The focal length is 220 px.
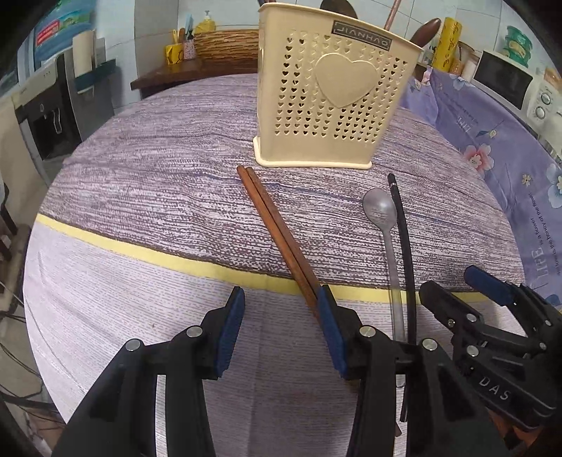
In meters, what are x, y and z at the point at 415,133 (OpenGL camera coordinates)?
(0.272, 0.209, -0.339)

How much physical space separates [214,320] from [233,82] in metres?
0.493

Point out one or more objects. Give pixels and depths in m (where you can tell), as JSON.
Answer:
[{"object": "grey metal spoon", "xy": [383, 225], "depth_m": 0.168}, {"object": "cream perforated utensil holder", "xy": [330, 102], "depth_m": 0.155}, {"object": "wicker basket", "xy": [225, 44]}, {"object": "microwave", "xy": [506, 81]}, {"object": "black chopstick", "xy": [404, 246], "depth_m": 0.163}]

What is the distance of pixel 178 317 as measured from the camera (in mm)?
113

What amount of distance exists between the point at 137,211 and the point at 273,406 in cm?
17.8

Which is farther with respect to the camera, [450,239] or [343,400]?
[450,239]

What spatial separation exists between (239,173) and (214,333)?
0.148 metres

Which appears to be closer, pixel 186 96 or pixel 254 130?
pixel 254 130

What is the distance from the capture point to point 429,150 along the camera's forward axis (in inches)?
11.84

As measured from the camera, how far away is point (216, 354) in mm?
68

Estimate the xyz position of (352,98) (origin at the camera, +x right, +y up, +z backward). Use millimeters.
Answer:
(60, 118, -151)

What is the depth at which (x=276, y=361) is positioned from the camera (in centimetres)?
10.6

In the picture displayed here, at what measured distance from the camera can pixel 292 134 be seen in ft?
0.593

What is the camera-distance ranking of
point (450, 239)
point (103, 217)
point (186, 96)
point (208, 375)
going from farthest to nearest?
point (186, 96) → point (450, 239) → point (103, 217) → point (208, 375)

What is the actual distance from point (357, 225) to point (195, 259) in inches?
5.08

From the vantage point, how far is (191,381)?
0.052 m

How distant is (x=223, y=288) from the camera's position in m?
0.129

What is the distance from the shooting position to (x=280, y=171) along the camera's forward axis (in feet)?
0.657
